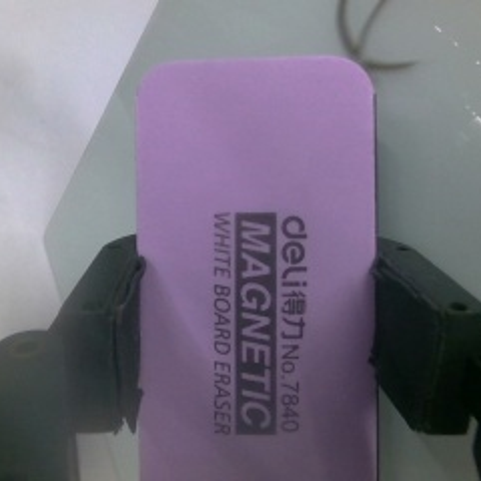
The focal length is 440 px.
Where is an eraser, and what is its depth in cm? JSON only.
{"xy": [257, 197], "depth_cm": 8.5}
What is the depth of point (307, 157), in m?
0.084
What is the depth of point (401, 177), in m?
0.106
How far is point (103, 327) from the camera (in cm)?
7.0
